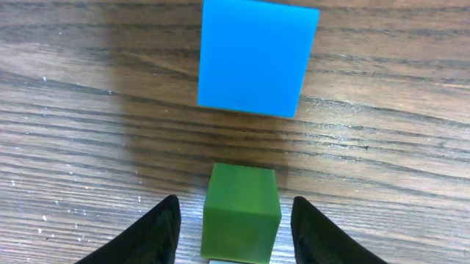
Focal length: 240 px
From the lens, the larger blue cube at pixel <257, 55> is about 60mm away.
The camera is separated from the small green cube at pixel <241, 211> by 79mm.
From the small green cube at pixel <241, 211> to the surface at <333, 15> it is 71mm.
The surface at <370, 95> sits 87mm from the camera.
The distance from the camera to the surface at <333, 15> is 78mm.
